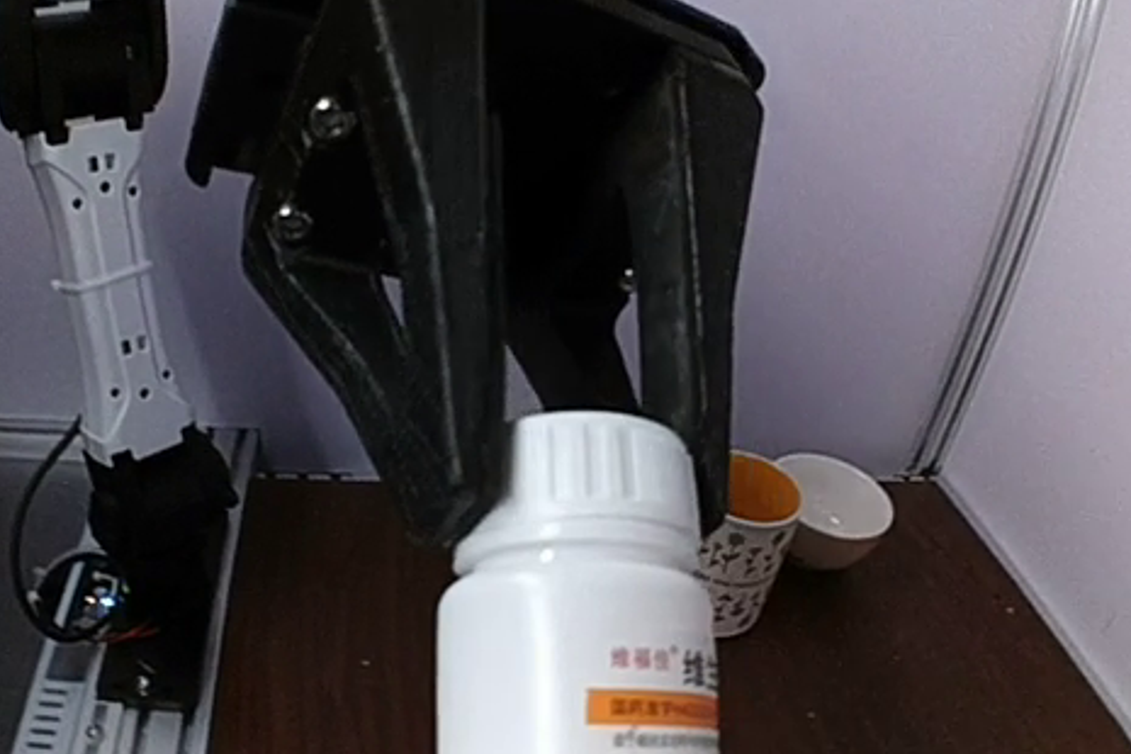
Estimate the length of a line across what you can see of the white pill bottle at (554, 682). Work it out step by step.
Real size ≈ 2.9 cm
Edge pixels: (439, 682), (716, 682)
Apparent size = 716 − 439 = 277 px
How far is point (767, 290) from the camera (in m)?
0.755
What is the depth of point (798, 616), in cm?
63.8
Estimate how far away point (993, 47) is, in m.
0.665
